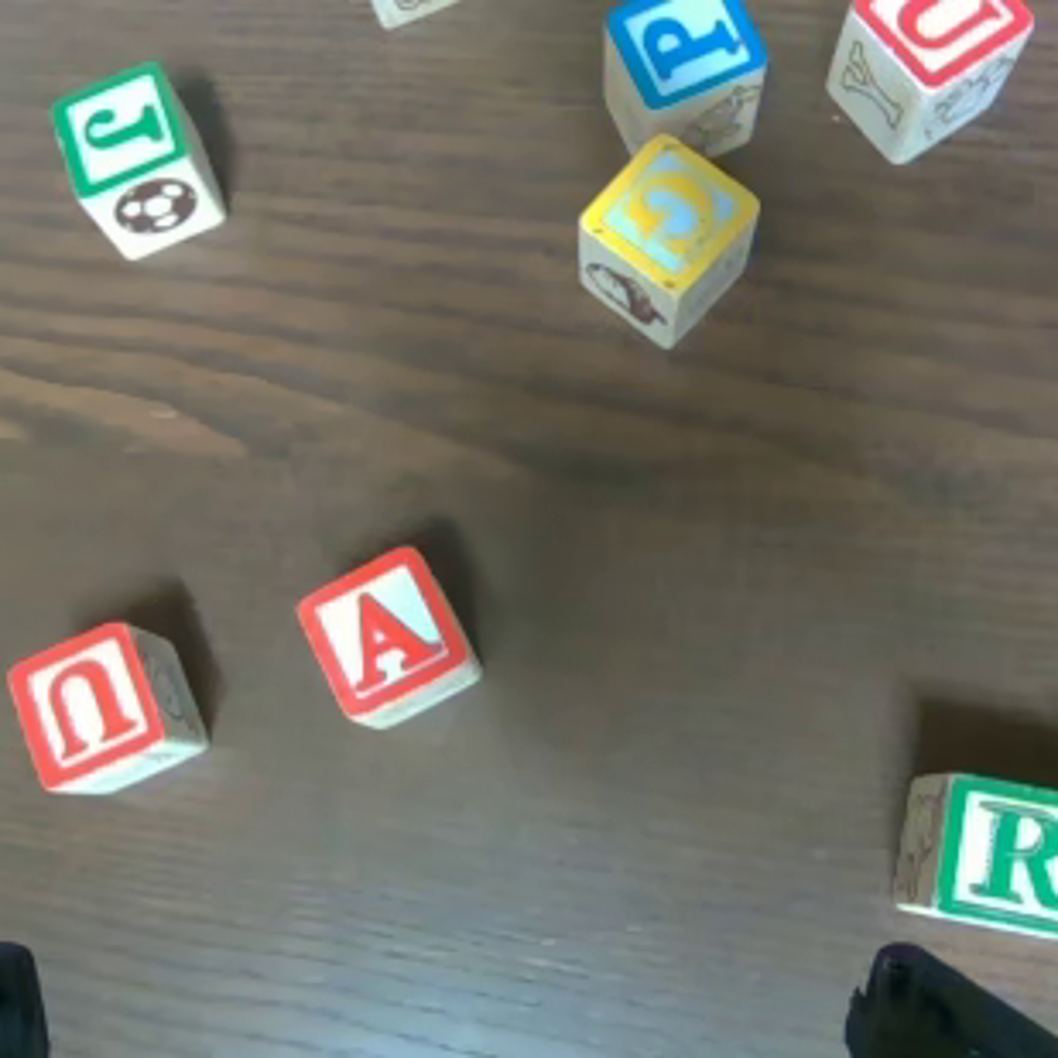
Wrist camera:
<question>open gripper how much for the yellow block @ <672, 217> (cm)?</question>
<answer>2.9 centimeters</answer>
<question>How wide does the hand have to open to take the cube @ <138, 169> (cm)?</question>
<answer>3.4 centimeters</answer>
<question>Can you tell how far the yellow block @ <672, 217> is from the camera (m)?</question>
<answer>0.250 meters</answer>
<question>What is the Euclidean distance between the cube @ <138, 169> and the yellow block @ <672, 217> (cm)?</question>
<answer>13.0 centimeters</answer>
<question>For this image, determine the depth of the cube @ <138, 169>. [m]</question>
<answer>0.272 meters</answer>
